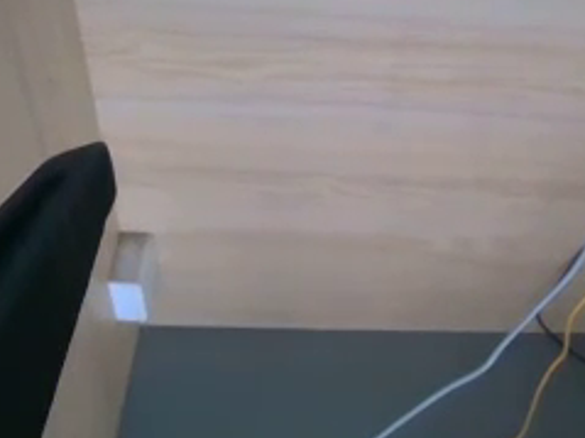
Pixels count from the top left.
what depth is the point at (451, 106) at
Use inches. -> 34.2
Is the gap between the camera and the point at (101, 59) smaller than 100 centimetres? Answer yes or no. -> Yes
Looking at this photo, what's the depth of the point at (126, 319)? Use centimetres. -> 103.3
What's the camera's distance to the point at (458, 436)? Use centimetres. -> 106.5
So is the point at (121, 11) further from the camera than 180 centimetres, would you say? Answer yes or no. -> No
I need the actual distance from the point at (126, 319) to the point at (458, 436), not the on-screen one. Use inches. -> 18.1
